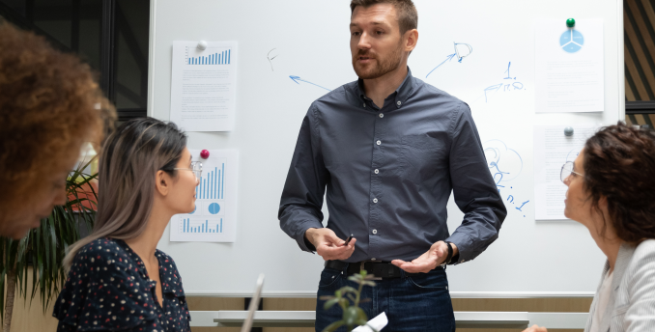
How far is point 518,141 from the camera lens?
3.12 metres

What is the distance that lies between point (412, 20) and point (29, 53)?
181cm

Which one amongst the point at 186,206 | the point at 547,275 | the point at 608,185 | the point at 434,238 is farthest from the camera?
the point at 547,275

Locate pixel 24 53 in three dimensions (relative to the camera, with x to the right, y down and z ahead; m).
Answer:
(-0.47, -0.17, 1.16)

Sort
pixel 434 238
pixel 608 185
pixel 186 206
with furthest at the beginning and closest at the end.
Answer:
1. pixel 434 238
2. pixel 186 206
3. pixel 608 185

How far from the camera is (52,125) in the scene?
116cm

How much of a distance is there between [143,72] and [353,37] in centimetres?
159

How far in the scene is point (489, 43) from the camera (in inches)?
126

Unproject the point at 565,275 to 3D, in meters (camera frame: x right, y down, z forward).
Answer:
(1.02, 0.47, 3.04)

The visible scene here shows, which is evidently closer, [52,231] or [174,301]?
[174,301]

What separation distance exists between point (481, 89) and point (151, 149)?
5.46ft

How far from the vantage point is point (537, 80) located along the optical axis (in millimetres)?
3145

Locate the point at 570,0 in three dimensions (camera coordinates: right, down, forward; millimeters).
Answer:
(1072, -730, 3182)

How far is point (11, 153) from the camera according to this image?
3.65ft

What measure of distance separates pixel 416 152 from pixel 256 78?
1.01 meters

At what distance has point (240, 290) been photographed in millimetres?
3185

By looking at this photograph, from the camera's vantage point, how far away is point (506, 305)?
336cm

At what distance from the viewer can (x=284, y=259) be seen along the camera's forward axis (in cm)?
318

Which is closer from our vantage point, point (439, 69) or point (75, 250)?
point (75, 250)

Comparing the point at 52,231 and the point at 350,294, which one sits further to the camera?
the point at 52,231

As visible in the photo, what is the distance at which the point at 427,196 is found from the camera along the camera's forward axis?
2.60m

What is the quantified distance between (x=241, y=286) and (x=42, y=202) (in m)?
2.02

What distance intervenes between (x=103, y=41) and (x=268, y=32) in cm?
106
